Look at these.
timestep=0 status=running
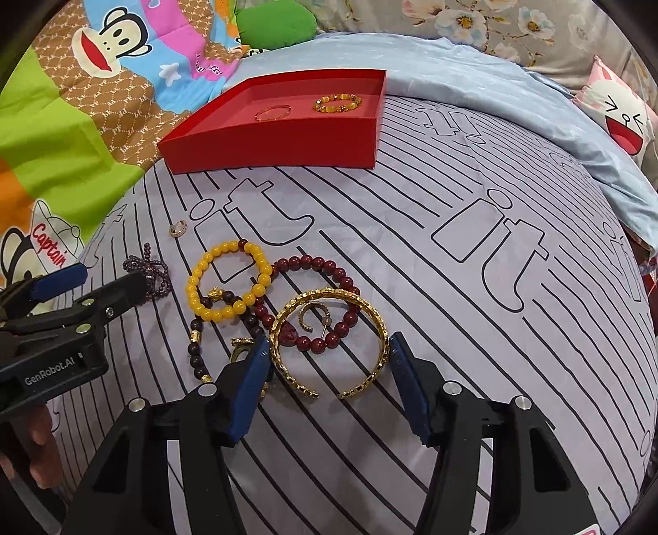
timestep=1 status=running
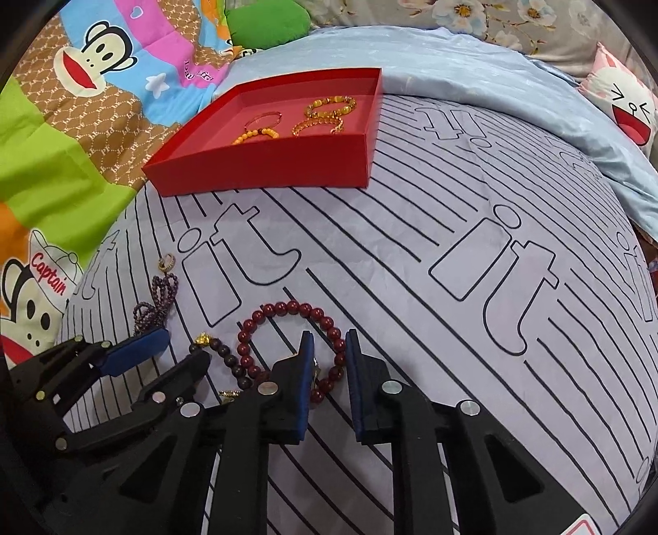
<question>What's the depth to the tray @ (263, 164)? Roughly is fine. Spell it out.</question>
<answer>Nineteen centimetres.</answer>
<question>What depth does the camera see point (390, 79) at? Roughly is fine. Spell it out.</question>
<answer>Twenty-eight centimetres.</answer>
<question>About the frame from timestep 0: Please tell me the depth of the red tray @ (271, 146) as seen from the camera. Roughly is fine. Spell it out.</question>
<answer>Twenty centimetres.</answer>
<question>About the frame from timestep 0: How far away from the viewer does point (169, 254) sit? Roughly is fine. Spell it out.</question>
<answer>Eighteen centimetres.</answer>
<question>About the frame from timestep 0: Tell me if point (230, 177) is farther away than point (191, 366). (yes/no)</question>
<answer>Yes.</answer>
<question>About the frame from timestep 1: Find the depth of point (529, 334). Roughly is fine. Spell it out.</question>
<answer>Twelve centimetres.</answer>
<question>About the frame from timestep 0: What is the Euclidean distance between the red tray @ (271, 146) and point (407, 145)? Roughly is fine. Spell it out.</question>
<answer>Fourteen centimetres.</answer>
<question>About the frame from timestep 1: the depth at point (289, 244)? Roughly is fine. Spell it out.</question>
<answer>Eighteen centimetres.</answer>
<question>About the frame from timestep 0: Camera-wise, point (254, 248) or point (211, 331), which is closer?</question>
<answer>Point (211, 331).</answer>
